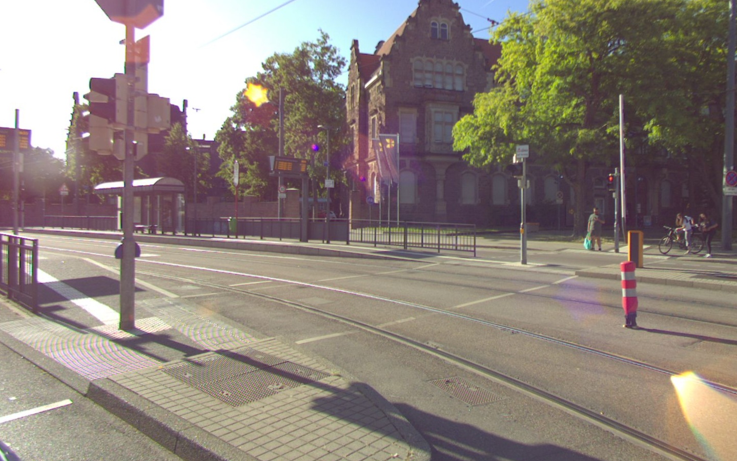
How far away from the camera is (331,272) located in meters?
12.3

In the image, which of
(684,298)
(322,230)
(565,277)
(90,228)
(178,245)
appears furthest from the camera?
(90,228)

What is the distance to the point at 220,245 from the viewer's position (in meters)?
22.1

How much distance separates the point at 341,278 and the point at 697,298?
22.0ft

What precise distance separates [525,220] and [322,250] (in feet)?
89.5

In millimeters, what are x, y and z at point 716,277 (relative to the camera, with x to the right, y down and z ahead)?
(6725, 890, 9412)

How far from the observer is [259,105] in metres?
60.3

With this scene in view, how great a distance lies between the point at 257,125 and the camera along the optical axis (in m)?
65.1

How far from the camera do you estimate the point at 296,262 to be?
14947 millimetres

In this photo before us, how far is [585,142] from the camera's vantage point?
23.2 metres

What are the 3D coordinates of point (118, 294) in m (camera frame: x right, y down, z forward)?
(-4.10, 1.01, 8.87)

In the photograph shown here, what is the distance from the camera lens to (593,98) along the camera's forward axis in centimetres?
2359

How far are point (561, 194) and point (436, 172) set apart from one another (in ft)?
33.2

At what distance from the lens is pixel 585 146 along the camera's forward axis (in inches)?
917

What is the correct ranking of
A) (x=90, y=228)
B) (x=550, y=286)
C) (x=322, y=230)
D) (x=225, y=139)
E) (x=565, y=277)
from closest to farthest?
(x=550, y=286) < (x=565, y=277) < (x=322, y=230) < (x=90, y=228) < (x=225, y=139)

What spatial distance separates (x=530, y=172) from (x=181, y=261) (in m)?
36.4

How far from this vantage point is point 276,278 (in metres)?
11.4

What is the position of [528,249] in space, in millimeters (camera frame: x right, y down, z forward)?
(6099, 727, 19151)

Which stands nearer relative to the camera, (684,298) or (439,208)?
(684,298)

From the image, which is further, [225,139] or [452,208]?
[225,139]

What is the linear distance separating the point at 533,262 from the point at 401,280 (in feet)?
15.4

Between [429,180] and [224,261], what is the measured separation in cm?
2885

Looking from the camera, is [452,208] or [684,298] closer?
[684,298]
